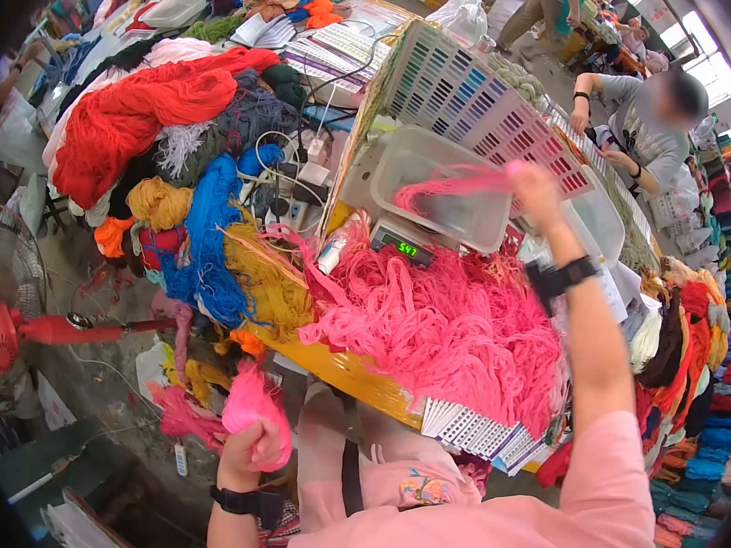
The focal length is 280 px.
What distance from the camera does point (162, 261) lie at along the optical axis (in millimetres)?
483

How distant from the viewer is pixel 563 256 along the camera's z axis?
290mm

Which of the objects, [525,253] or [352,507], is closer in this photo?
[352,507]

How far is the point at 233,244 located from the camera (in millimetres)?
495

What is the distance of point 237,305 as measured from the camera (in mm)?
512

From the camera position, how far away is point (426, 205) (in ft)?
1.921

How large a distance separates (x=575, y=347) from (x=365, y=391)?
1.509 ft

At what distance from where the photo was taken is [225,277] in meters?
0.503

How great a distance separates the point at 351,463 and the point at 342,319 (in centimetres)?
28.2

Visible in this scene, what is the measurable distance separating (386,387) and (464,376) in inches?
6.92

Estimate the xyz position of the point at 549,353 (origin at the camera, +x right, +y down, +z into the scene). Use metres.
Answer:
(0.463, 0.202, 0.581)

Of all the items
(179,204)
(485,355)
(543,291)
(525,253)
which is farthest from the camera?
(525,253)

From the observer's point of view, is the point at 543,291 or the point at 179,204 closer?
the point at 543,291

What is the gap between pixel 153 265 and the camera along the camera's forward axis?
0.479m

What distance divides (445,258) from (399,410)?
366mm

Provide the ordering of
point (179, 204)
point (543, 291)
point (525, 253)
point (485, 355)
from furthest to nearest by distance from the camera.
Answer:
point (525, 253)
point (485, 355)
point (179, 204)
point (543, 291)

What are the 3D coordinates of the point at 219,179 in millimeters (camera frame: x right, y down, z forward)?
(-283, -183, 471)

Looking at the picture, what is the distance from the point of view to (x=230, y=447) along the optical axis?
0.920 ft

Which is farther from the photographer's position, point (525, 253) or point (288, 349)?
point (525, 253)

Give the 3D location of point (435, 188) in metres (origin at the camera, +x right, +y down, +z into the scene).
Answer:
(0.145, -0.179, 0.557)

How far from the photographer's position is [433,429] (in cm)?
59.3

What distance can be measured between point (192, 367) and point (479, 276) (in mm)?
1020

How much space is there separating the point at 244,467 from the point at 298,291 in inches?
13.51
